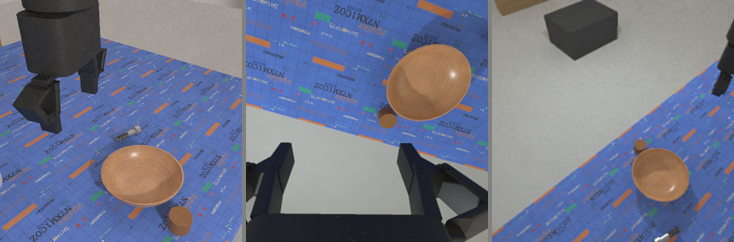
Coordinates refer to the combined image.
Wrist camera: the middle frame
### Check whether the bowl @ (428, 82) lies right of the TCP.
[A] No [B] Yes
B

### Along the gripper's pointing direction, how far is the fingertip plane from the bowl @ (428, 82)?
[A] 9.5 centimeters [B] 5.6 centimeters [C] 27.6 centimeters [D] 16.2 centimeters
C

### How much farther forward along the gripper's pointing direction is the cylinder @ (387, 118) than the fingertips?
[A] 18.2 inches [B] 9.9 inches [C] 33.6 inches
B

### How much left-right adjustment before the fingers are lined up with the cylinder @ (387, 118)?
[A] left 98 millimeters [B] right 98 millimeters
B

